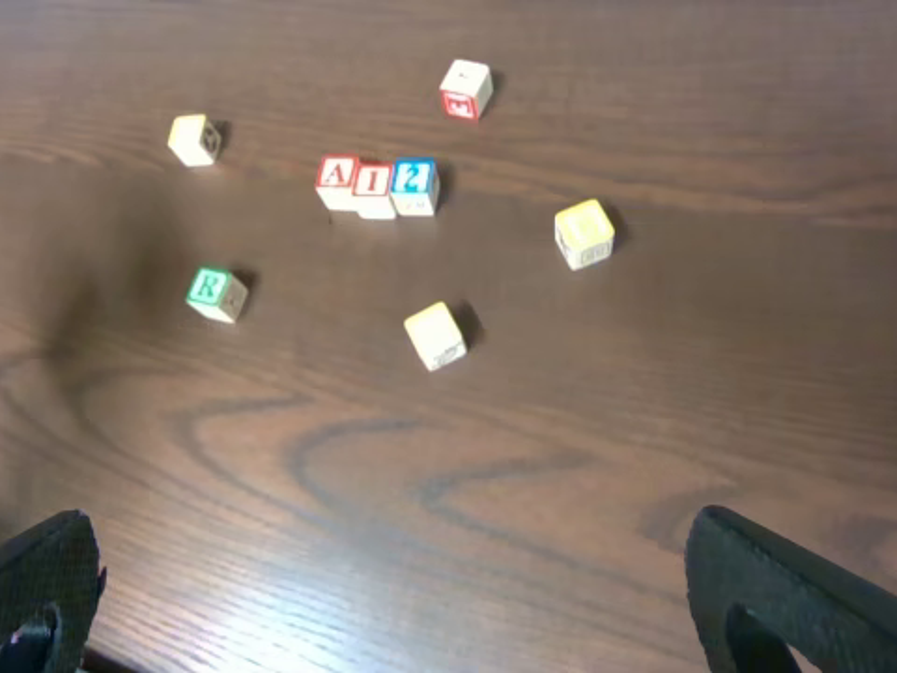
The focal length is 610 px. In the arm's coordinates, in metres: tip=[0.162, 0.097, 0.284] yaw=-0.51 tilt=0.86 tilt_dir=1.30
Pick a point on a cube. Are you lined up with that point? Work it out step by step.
Cube: at (215, 298)
Where the gripper would land, going straight down: (519, 583)
Gap right in the image: about -0.203 m
Gap up in the image: about 0.197 m
Image right, in the arm's axes = (cos(yaw), sin(yaw)) = (cos(-0.51), sin(-0.51)) = (0.873, -0.488)
Image up, in the arm's axes = (-sin(yaw), cos(yaw)) = (0.488, 0.873)
Move = gap right * image right + gap up * image up = -0.203 * (0.873, -0.488) + 0.197 * (0.488, 0.873) = (-0.081, 0.271) m
Target = tip + move = (0.162, 0.097) + (-0.081, 0.271) = (0.081, 0.368) m
Length of the move = sqrt((-0.081)^2 + 0.271^2) = 0.283 m
Lined up (within 0.02 m)? 0.283 >= 0.02, so no
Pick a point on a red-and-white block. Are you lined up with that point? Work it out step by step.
Red-and-white block: at (341, 165)
Where the gripper would land, going straight down: (519, 583)
Gap right in the image: about -0.107 m
Gap up in the image: about 0.298 m
Image right, in the arm's axes = (cos(yaw), sin(yaw)) = (cos(-0.51), sin(-0.51)) = (0.873, -0.488)
Image up, in the arm's axes = (-sin(yaw), cos(yaw)) = (0.488, 0.873)
Move = gap right * image right + gap up * image up = -0.107 * (0.873, -0.488) + 0.298 * (0.488, 0.873) = (0.052, 0.312) m
Target = tip + move = (0.162, 0.097) + (0.052, 0.312) = (0.214, 0.409) m
Length of the move = sqrt(0.052^2 + 0.312^2) = 0.316 m
Lined up (within 0.02 m)? 0.316 >= 0.02, so no
